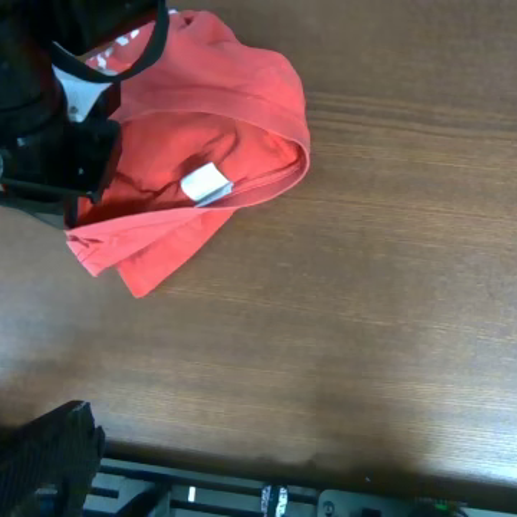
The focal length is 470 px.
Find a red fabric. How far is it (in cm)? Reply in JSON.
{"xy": [211, 106], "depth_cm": 37.2}
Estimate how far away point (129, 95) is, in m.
0.392
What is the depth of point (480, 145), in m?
0.430
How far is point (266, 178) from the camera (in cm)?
40.1
